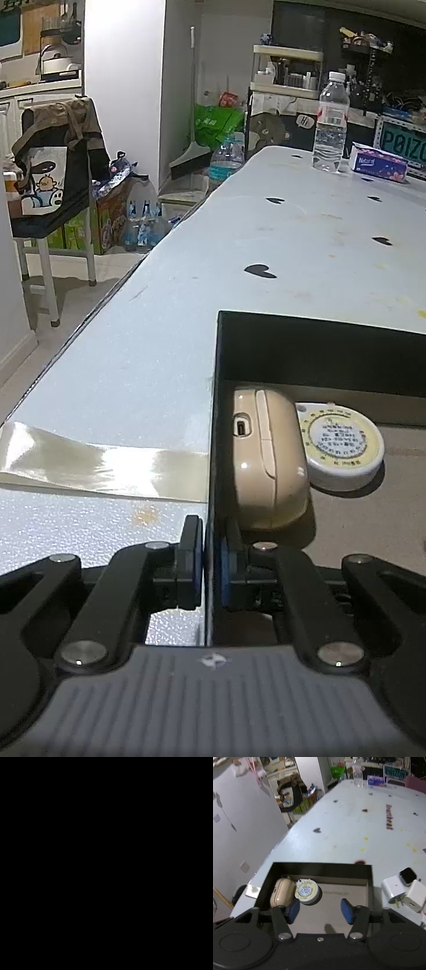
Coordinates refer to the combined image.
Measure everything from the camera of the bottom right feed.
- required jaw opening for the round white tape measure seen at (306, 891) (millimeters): 51
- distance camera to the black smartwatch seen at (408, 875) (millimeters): 228
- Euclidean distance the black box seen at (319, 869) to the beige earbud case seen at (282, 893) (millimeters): 85
